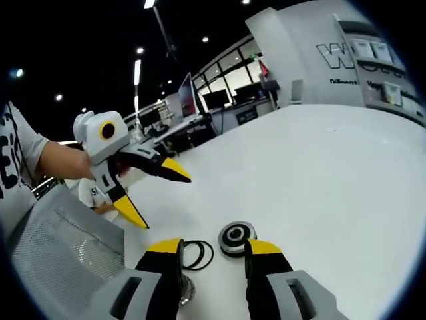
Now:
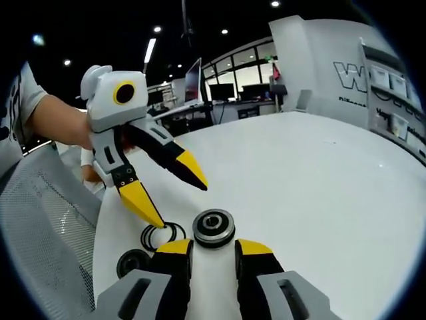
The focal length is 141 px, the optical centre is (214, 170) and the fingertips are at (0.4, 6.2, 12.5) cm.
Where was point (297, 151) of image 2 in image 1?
[300, 148]
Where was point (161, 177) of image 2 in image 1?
[177, 197]
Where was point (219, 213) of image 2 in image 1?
[241, 224]
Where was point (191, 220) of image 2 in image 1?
[216, 235]
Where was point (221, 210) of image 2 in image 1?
[242, 221]
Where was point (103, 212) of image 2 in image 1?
[126, 239]
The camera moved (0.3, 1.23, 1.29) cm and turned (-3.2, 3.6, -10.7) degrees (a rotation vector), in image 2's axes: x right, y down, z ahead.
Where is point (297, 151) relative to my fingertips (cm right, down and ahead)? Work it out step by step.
Same point in image 1: (300, 148)
Lens distortion: too large to triangulate
Depth by eye ~ 28.0 cm
Right of the camera ~ 18.9 cm
Down from the camera ~ -4.3 cm
From the fingertips = (right, down, depth) - fingertips = (18.9, -4.3, 28.0) - (0.4, 6.2, 12.5) = (18.5, -10.5, 15.5) cm
Between the fingers? no
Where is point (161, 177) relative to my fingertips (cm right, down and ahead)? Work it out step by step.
Same point in image 1: (177, 197)
Lens distortion: small
Corrected for the turn = (177, 197) rotated by (3.2, -3.6, 10.7) degrees = (164, 181)
Disparity in y = 181 - 177 = 4 px, too small to triangulate
Depth by eye ~ 26.1 cm
Right of the camera ~ -10.3 cm
Down from the camera ~ 1.5 cm
From the fingertips = (right, down, depth) - fingertips = (-10.3, 1.5, 26.1) - (0.4, 6.2, 12.5) = (-10.7, -4.7, 13.6) cm
Between the fingers? no
